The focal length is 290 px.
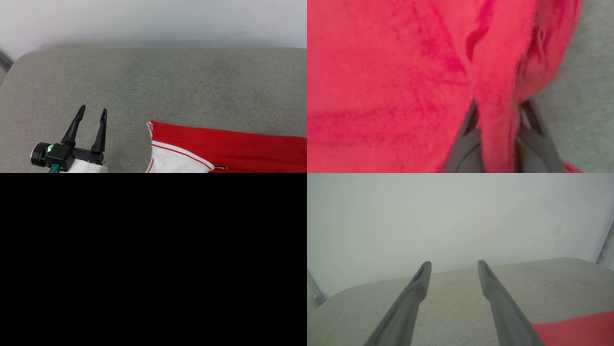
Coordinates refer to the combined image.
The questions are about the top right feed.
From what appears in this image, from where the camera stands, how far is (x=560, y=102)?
12.6 cm

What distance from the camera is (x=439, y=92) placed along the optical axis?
0.134 meters

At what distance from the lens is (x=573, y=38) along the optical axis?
0.124 meters

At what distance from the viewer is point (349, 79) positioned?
0.485ft

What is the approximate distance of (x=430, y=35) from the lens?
0.448 feet

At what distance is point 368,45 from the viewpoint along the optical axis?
0.145 m

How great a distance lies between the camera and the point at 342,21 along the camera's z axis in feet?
0.479

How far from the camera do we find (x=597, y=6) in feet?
0.397

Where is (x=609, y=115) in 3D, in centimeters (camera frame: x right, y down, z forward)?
(6.6, 1.3, 12.0)
